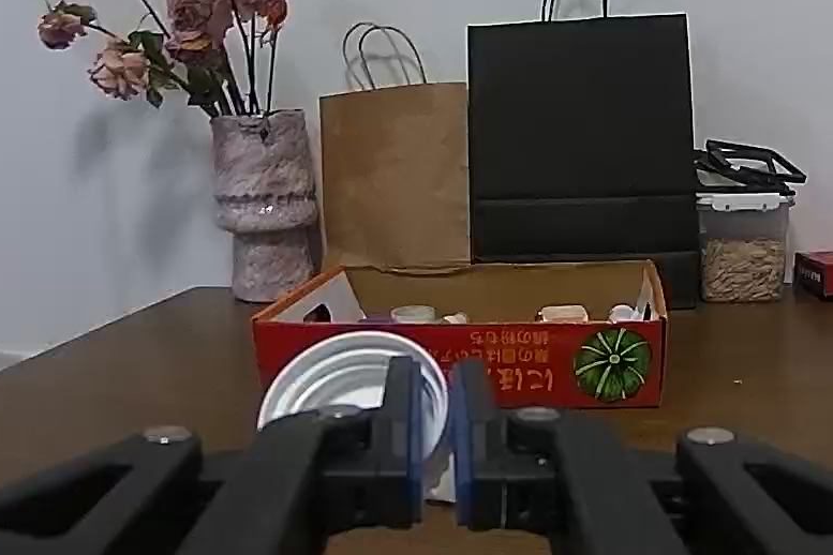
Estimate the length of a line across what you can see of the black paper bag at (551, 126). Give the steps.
Actual span ≈ 25.2 cm
Opposite edges: (469, 128), (692, 124)
Span in pixels = sqrt((692 - 469)^2 + (128 - 124)^2) = 223 px
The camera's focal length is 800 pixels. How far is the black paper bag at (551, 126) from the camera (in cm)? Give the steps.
Distance from the camera = focal length * actual span / span in pixels = 800 * 25.2 / 223 = 90.4 cm
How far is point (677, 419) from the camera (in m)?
0.552
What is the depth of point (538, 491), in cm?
9.2
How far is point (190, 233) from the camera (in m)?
1.153
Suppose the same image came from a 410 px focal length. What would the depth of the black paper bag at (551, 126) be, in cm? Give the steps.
Distance from the camera = focal length * actual span / span in pixels = 410 * 25.2 / 223 = 46.3 cm
